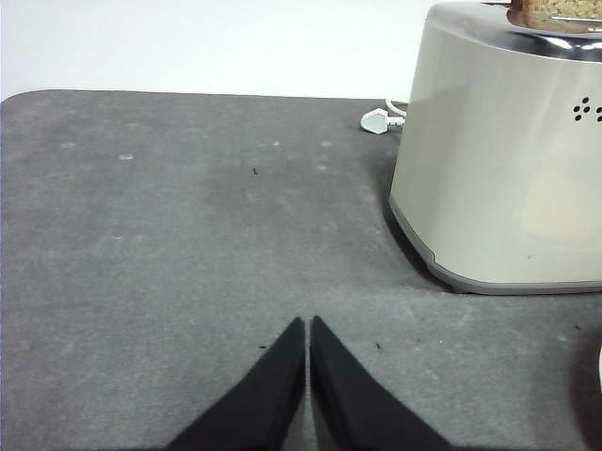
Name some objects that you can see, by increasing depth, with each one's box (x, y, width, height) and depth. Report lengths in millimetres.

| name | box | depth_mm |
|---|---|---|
| cream toaster | [390, 2, 212, 292] | 263 |
| white power plug | [360, 108, 45, 26] | 598 |

